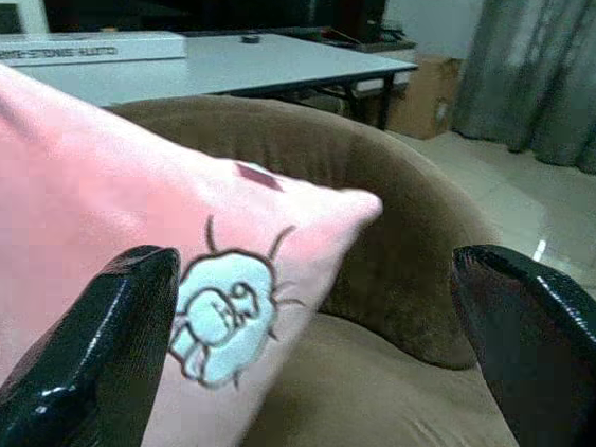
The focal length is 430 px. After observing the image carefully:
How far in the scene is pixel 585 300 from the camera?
0.242 ft

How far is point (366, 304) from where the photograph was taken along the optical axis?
713 mm

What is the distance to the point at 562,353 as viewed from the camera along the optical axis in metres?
0.069

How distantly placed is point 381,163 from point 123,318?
654mm

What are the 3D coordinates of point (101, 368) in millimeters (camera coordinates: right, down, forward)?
(-28, 21, 61)

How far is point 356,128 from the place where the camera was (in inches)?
29.14

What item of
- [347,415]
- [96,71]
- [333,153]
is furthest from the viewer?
[96,71]

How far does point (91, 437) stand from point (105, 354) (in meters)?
0.011

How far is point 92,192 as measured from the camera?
0.230m

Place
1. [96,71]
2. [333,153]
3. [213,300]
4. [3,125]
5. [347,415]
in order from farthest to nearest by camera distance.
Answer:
1. [96,71]
2. [333,153]
3. [347,415]
4. [213,300]
5. [3,125]

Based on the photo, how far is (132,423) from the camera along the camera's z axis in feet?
0.229

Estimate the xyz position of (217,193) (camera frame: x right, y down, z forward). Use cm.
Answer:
(-5.2, -1.9, 27.7)

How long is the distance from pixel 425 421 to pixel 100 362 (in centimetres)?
60.4

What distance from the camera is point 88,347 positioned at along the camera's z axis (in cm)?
6.1

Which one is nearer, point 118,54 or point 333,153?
point 333,153

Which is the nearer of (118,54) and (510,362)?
(510,362)

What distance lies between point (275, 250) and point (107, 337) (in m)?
0.233

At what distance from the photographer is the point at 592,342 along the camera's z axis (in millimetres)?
65

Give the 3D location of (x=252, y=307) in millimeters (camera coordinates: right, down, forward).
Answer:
(-32, 58, 296)

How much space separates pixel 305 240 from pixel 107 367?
249mm

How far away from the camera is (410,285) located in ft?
2.146

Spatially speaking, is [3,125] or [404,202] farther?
[404,202]

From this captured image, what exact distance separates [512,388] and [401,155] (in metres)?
0.645
